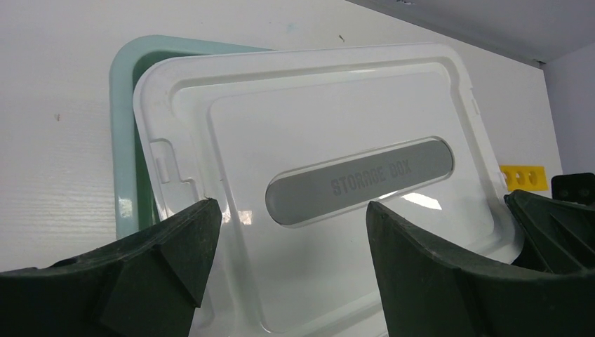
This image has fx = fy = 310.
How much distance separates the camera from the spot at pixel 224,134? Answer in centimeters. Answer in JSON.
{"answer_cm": 17.3}

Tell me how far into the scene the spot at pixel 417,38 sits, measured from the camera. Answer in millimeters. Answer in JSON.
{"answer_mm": 539}

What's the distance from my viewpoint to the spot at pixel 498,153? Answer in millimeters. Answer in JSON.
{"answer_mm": 581}

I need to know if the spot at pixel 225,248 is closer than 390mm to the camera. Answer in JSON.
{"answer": true}

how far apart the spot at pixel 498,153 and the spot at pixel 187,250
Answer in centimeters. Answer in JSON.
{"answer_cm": 63.4}

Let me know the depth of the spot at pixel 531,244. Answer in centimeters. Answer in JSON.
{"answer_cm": 23.4}

